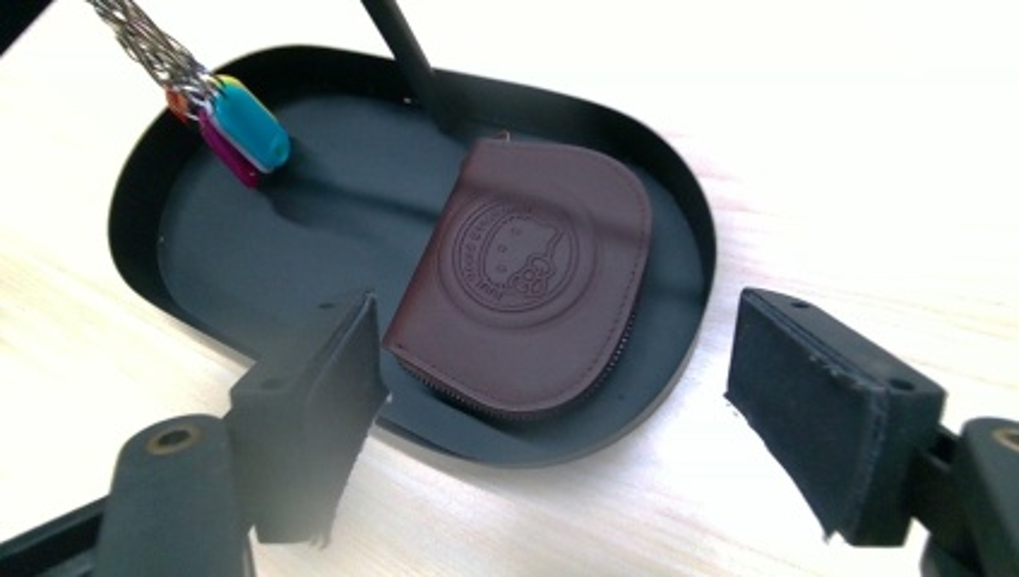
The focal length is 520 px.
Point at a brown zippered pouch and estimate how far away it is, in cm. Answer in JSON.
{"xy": [515, 313], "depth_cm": 19.1}
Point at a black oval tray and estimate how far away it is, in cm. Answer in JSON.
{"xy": [231, 253], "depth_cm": 26.8}
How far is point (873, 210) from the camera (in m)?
0.205
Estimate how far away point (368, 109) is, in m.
0.285
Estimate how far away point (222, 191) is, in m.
0.288
